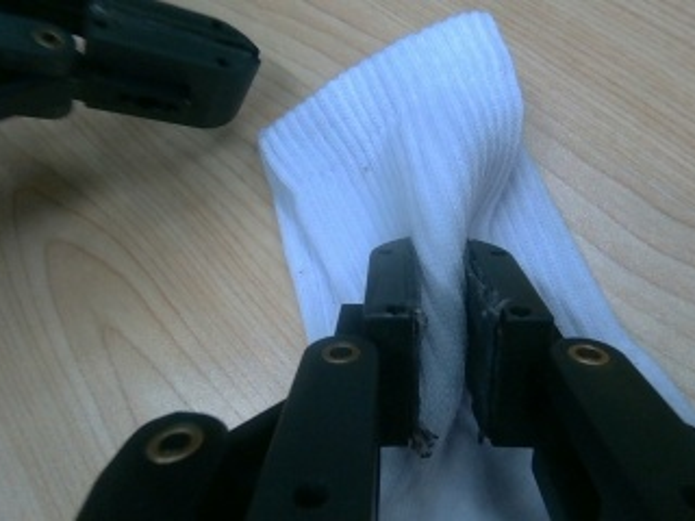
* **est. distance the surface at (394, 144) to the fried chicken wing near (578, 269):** no fried chicken wing in view
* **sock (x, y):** (409, 153)
